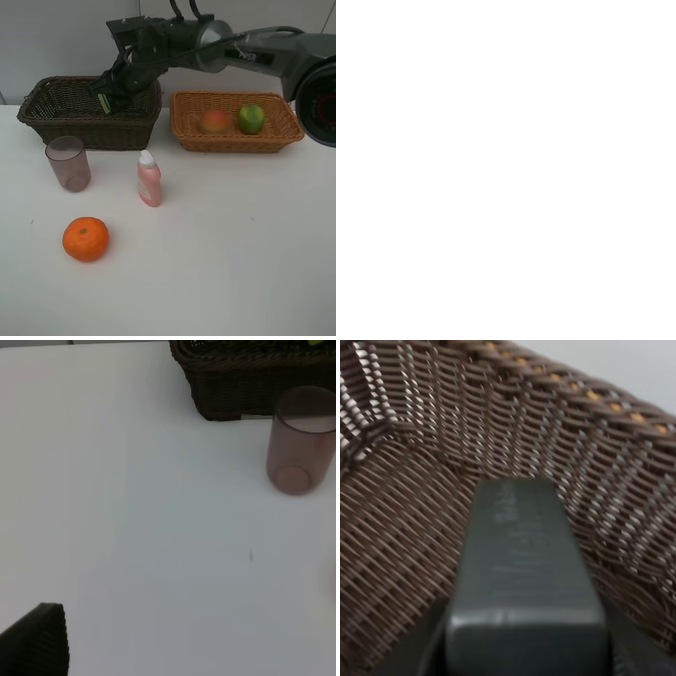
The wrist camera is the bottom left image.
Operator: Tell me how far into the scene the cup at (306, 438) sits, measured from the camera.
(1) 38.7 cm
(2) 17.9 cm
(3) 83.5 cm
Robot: (1) 38.7 cm
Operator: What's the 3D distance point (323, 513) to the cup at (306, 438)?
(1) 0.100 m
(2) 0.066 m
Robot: (1) 0.100 m
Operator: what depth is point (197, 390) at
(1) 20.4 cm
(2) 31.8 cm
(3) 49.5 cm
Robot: (3) 49.5 cm
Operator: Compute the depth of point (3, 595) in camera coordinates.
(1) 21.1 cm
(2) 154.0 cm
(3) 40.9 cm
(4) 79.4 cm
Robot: (3) 40.9 cm
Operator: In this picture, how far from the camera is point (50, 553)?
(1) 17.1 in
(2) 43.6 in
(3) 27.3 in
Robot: (1) 17.1 in
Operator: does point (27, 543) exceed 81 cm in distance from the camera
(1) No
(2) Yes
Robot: (1) No
